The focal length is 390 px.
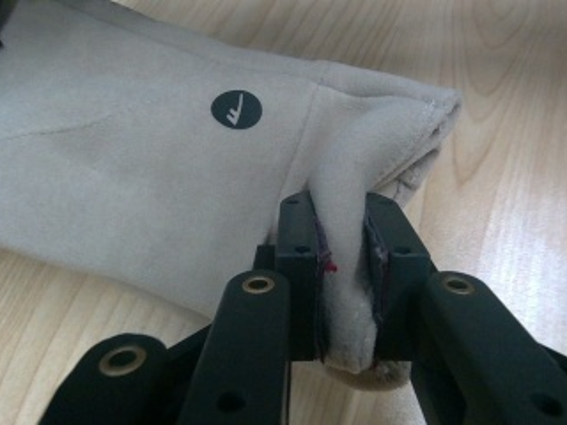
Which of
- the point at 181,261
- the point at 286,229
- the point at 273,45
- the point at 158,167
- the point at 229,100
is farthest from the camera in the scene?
the point at 273,45

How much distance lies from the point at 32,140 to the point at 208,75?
70mm

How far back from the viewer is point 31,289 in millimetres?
146

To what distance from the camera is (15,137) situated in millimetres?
138

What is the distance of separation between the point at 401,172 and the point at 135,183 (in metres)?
0.09

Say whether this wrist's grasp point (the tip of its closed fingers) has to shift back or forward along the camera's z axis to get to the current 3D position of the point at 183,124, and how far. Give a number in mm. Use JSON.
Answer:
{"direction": "forward", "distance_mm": 30}

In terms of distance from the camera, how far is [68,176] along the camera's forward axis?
0.13 meters

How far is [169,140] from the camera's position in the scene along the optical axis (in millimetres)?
137

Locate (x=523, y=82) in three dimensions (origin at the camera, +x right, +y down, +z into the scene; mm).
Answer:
(102, -55, 158)

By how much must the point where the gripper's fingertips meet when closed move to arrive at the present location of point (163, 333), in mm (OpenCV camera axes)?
(-52, 31, 11)

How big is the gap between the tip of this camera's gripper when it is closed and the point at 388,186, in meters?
0.03

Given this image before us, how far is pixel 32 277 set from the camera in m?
0.15

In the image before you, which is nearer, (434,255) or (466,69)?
(434,255)

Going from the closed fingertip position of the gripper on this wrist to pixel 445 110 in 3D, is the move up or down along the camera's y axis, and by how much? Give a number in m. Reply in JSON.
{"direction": "up", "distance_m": 0.043}

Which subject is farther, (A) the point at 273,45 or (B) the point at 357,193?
(A) the point at 273,45

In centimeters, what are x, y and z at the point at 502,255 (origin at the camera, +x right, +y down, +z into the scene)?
(7.3, 1.5, 12.5)

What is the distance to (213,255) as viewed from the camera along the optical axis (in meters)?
0.11

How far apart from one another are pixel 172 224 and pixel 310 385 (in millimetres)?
64

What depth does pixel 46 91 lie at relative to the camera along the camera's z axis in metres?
0.15

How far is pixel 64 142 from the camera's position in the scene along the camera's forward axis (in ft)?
0.45

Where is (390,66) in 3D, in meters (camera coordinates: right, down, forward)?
(0.049, -0.067, 0.173)

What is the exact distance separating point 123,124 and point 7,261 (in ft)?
0.23

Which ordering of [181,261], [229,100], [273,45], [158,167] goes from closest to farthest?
[181,261]
[158,167]
[229,100]
[273,45]

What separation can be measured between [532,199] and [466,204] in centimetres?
2.3

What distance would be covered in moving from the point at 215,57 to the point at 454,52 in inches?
4.24

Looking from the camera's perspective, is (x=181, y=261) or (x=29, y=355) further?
(x=29, y=355)

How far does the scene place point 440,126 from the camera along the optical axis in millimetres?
129
